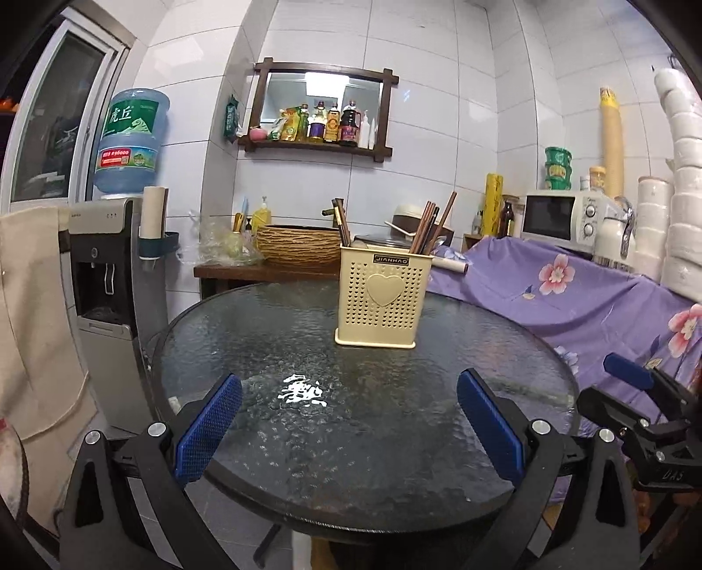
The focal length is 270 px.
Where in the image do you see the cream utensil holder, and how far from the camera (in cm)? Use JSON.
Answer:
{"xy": [380, 300], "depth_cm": 41.1}

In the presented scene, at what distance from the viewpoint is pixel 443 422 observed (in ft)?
0.867

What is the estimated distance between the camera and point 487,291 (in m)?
0.888

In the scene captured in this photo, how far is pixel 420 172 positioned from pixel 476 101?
2.247 ft

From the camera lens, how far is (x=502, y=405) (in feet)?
0.266

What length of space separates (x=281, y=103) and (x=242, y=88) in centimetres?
23.7

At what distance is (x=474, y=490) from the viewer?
170 mm

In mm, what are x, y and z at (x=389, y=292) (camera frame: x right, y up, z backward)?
(60, 4, -407)

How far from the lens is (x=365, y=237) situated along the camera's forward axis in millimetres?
1034

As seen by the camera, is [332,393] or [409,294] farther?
[409,294]

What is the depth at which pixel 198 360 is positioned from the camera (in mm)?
327

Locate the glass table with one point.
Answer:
(263, 333)

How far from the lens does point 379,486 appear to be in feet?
0.595

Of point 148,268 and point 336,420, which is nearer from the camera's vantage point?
point 336,420

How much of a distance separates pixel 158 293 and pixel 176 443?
1.055 meters

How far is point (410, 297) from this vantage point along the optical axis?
0.415 m

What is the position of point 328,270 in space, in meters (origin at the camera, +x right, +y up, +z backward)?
(-0.079, 0.090, -0.978)

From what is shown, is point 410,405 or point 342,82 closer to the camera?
point 410,405

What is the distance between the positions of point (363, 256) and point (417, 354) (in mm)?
180
